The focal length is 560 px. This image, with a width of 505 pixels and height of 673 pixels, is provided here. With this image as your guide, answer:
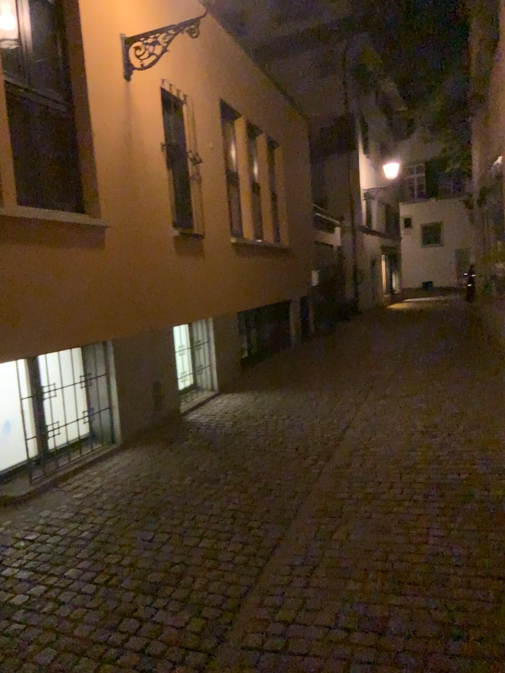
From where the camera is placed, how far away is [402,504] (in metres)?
3.61

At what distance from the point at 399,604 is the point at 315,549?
683 millimetres

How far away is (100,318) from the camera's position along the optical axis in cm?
495

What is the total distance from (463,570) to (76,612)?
1.90 m

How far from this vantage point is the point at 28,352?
425 centimetres

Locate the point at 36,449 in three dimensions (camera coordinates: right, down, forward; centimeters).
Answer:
(-172, 97, 451)

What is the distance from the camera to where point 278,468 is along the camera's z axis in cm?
454

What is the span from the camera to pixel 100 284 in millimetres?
4945

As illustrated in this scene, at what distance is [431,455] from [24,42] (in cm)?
437

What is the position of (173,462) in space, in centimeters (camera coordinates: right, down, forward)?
(-66, 114, 480)

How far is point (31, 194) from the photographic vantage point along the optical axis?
4184 mm

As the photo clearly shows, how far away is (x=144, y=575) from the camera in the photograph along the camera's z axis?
300 cm

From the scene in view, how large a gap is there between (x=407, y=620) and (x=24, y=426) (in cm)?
318

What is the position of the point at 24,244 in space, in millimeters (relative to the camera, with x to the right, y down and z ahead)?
(-1679, -625, 4145)

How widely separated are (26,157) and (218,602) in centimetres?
330

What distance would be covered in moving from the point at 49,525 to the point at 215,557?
118 cm

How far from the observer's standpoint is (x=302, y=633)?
2471 millimetres

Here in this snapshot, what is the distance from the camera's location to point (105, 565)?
3115 millimetres
